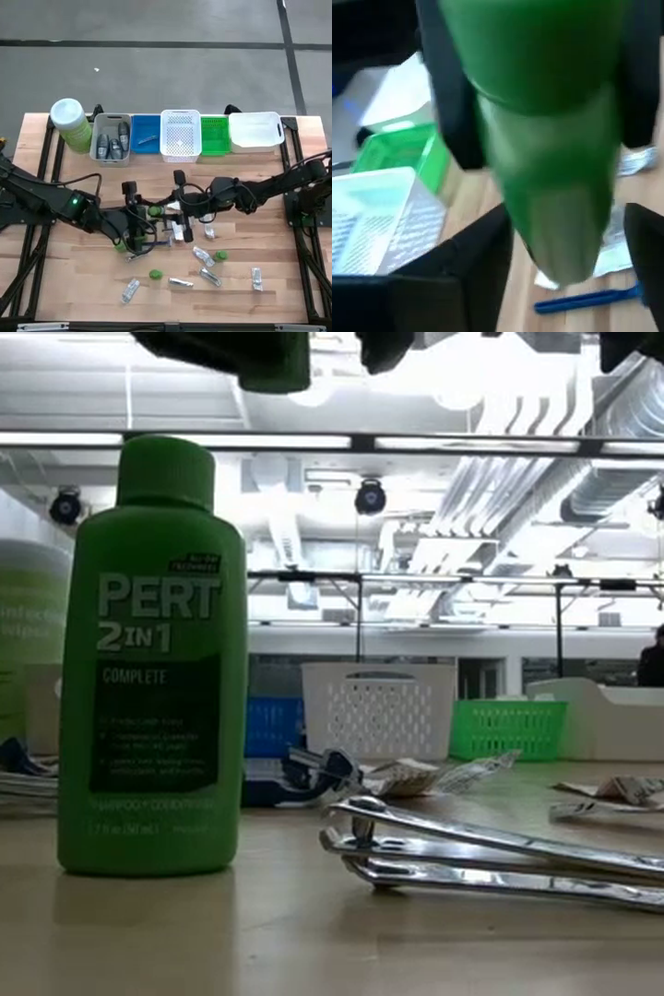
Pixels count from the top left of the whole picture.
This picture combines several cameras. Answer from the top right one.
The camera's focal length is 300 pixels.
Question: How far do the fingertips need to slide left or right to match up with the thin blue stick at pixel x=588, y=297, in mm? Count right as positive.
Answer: +34

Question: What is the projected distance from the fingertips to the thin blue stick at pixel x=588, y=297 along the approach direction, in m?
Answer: 0.132

